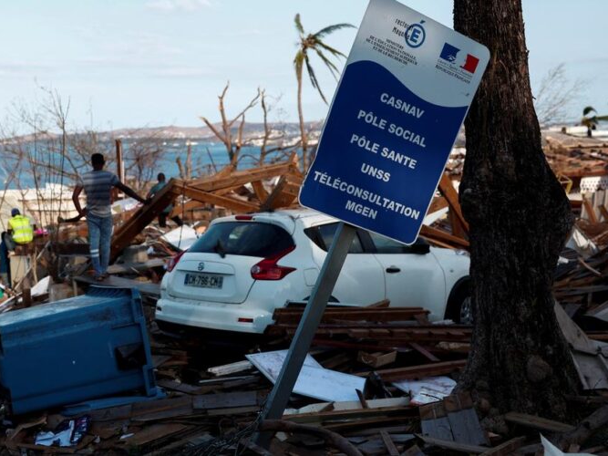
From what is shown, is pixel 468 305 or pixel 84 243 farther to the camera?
pixel 84 243

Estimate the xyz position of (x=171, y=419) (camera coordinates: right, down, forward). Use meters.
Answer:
(-1.14, 1.66, 6.91)

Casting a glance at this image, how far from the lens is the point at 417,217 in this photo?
468 centimetres

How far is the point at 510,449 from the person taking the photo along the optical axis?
525 centimetres

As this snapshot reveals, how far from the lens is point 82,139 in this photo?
116 feet

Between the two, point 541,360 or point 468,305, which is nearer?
point 541,360

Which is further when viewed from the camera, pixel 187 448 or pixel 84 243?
pixel 84 243

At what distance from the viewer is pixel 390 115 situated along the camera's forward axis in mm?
4601

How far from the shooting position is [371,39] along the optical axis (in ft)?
14.7

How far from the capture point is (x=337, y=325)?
8287mm

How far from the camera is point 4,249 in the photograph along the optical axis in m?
19.0

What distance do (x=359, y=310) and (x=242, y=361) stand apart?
4.65 ft

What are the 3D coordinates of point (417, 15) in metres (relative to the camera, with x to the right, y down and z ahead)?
(0.64, -1.20, 4.52)

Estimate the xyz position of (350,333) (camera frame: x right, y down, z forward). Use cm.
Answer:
(46, 104, 794)

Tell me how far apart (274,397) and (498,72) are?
2.97m

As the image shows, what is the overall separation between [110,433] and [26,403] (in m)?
0.78

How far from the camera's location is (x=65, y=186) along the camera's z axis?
31447 millimetres

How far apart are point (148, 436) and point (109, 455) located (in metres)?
0.35

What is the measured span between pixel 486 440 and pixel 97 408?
3468 millimetres

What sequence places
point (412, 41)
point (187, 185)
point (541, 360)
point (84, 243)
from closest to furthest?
point (412, 41) < point (541, 360) < point (187, 185) < point (84, 243)

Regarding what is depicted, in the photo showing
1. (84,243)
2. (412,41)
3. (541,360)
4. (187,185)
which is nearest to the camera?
(412,41)

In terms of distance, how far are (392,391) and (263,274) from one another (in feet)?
6.61

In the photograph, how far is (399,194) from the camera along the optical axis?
4.64 metres
